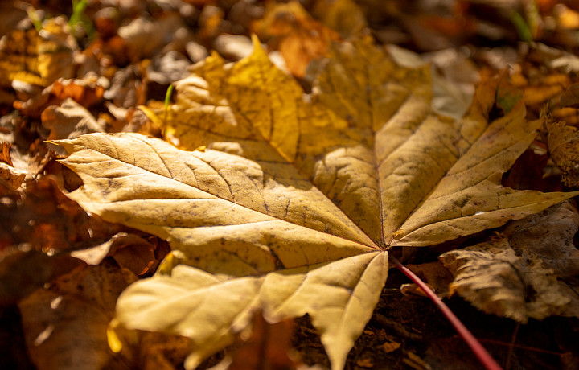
The range from the camera to the decaying leaf fragment seen at (x=69, y=122) is 18.6 cm.
The range from the camera to the crumpled dead leaf seen at (x=122, y=252) is 14.8 cm.
The range from the camera to the point at (x=55, y=255) is 13.5 cm.
The range from the camera to the point at (x=25, y=236) is 13.1 cm.
The range from the camera to the point at (x=470, y=134) is 18.1 cm.
The range from the camera to the point at (x=263, y=100) is 18.3 cm.
In the real scene, the crumpled dead leaf seen at (x=122, y=252) and the decaying leaf fragment seen at (x=69, y=122) are separated by 7.4 cm, point to point.
The direct distance between the point at (x=263, y=100) and the point at (x=25, y=236) works out to 10.0 cm.
